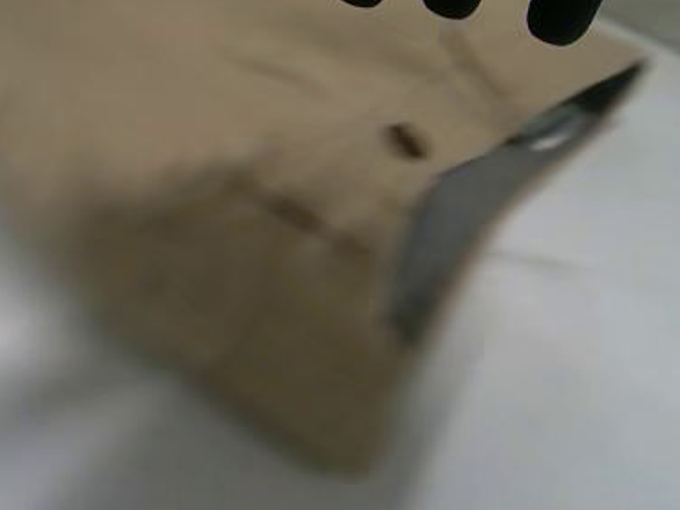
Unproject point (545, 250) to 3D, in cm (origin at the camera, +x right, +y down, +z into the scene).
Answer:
(7.9, -0.2, 29.0)

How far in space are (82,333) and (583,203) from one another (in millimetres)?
238

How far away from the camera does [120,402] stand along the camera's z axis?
17.1cm

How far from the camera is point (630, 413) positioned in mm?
230

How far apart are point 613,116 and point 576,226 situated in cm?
16.4

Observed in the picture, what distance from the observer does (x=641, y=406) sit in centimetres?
23.6

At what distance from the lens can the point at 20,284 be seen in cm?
18.6

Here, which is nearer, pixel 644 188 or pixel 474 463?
pixel 474 463

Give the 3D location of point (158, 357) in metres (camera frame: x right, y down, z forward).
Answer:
(-0.049, 0.027, 0.188)

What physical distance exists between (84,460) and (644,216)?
282mm

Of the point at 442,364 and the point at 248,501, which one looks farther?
the point at 442,364

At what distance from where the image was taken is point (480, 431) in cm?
20.1

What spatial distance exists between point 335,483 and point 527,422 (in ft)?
0.214

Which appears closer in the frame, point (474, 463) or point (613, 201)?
point (474, 463)

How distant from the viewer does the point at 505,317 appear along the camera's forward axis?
0.809 ft

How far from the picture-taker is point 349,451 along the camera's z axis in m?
0.183

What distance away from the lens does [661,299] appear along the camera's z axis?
0.957 ft
